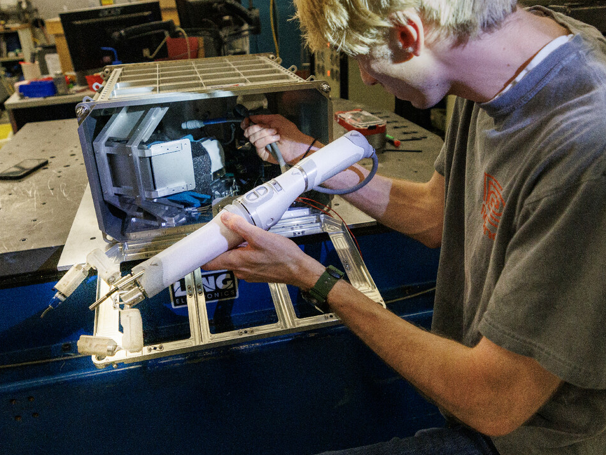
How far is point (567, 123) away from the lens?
0.56 metres

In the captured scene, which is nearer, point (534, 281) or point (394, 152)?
point (534, 281)

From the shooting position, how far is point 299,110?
112cm

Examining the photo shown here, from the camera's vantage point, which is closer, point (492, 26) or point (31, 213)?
point (492, 26)

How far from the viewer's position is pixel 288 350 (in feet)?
3.47

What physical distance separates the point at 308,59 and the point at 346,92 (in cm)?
36

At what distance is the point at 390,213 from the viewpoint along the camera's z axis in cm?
102

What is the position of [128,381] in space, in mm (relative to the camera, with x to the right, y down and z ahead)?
(-382, 336, 979)

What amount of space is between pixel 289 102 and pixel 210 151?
0.24 meters

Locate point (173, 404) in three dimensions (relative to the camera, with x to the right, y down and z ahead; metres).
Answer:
(-0.30, 0.41, 1.05)

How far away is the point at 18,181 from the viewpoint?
51.9 inches

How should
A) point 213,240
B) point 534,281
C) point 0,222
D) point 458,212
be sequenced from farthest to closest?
point 0,222, point 458,212, point 213,240, point 534,281

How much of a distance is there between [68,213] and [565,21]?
3.64 feet

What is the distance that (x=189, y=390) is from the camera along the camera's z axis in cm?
104

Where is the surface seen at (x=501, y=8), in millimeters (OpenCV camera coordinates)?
(259, -285, 591)

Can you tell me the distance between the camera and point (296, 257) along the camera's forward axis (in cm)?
79

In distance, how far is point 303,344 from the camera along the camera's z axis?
1059 millimetres

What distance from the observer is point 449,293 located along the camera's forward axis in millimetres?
932

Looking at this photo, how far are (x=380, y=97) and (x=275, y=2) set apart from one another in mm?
793

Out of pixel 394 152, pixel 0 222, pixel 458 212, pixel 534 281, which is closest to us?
pixel 534 281

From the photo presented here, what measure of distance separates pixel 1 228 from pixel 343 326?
835 mm

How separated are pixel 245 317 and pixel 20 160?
958 mm

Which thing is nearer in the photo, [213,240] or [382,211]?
[213,240]
